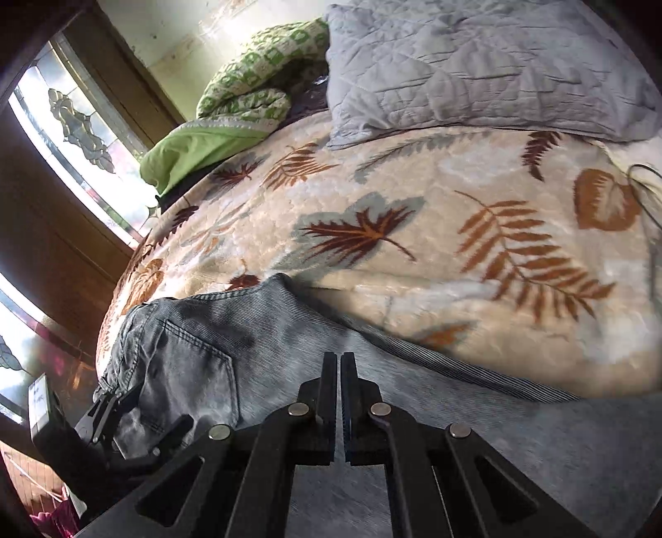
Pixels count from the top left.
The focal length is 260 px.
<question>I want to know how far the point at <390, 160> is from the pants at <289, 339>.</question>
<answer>272 millimetres</answer>
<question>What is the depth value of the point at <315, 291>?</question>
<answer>230 millimetres</answer>
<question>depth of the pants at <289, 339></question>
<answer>191 millimetres</answer>
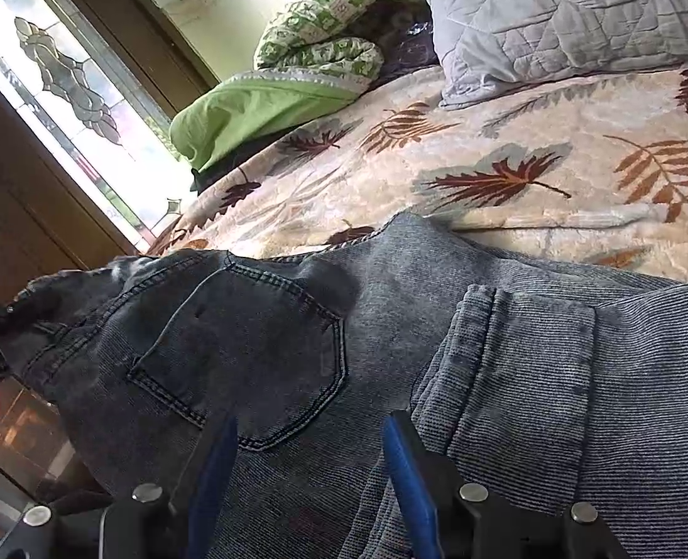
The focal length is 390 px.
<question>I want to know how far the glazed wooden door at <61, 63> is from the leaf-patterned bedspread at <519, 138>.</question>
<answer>1182 millimetres</answer>
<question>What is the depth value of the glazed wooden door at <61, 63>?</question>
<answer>767 millimetres</answer>
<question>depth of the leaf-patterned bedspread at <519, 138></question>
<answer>335 millimetres</answer>
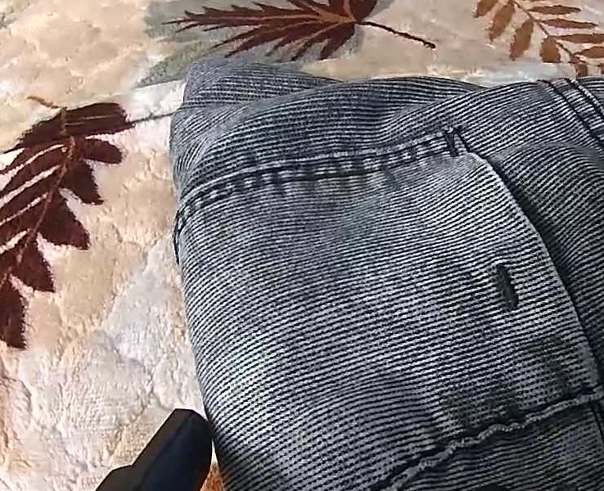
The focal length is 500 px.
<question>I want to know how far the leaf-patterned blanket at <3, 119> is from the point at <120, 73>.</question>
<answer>63 millimetres</answer>
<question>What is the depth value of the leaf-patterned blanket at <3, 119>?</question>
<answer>210 millimetres</answer>
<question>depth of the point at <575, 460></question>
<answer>86 millimetres</answer>
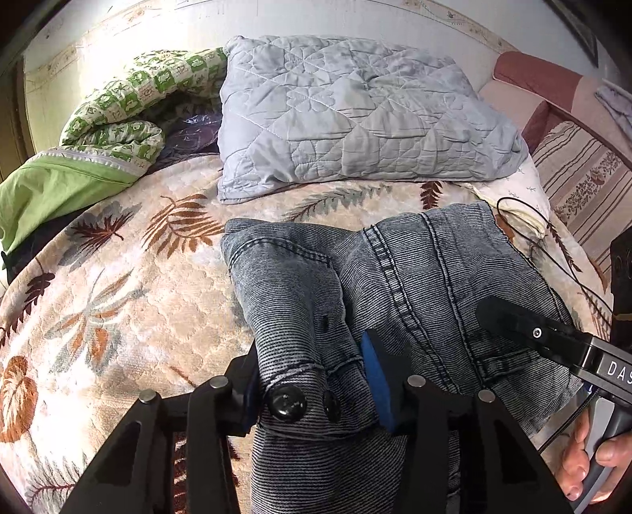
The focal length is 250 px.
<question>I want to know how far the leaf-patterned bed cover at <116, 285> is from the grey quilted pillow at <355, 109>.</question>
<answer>406 millimetres</answer>
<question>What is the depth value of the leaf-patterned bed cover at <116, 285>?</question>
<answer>216 millimetres</answer>
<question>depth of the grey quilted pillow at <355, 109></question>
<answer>326 millimetres</answer>
